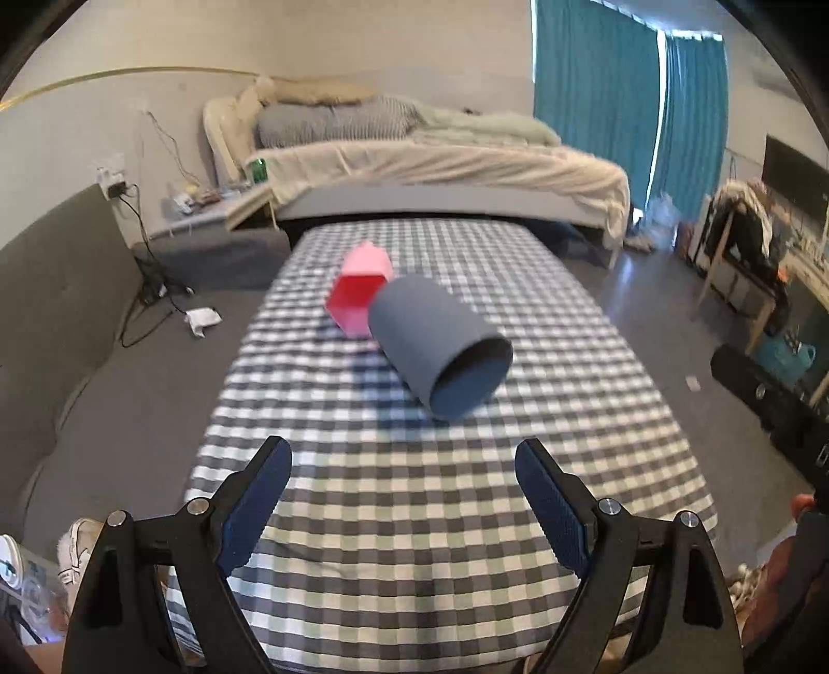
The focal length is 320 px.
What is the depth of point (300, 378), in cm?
25.7
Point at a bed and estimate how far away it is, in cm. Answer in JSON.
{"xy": [415, 165], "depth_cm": 128.0}
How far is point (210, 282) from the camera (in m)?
0.784
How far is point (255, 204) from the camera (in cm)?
110.1
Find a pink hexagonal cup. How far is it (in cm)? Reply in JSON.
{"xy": [360, 292], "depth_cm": 27.4}
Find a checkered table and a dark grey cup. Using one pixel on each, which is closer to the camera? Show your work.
Checkered table: pixel (415, 519), depth ≈ 17.1 cm
Dark grey cup: pixel (436, 341), depth ≈ 19.3 cm
Depths: 17.1 < 19.3
Closer: checkered table
